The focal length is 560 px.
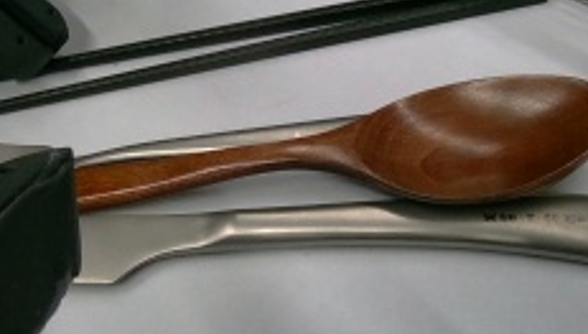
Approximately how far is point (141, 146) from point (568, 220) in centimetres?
12.2

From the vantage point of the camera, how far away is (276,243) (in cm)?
15.1

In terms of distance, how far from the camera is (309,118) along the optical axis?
178 millimetres

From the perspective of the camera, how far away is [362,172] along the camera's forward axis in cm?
14.8

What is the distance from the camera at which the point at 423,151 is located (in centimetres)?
14.5

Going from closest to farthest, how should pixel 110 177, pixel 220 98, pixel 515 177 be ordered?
pixel 515 177, pixel 110 177, pixel 220 98

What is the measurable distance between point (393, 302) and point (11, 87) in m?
0.163

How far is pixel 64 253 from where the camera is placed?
0.253 ft

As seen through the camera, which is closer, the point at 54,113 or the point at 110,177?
the point at 110,177

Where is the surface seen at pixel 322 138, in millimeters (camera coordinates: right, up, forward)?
(8, 8, 154)

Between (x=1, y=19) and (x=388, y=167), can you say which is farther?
(x=1, y=19)

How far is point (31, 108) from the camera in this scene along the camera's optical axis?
0.201 m

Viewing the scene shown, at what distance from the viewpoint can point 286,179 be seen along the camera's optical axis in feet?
0.538

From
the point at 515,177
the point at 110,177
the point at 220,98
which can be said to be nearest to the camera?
the point at 515,177

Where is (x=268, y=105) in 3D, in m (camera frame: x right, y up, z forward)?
(-0.009, 0.020, 0.183)

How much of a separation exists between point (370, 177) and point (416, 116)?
2.2 cm

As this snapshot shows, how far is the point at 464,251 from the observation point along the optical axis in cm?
14.5

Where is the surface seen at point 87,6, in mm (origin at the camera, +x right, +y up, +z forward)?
(-89, 69, 233)

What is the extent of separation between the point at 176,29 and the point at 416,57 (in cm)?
9.4

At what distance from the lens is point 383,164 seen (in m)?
0.146

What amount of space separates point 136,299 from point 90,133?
67mm

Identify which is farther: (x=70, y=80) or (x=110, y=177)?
(x=70, y=80)
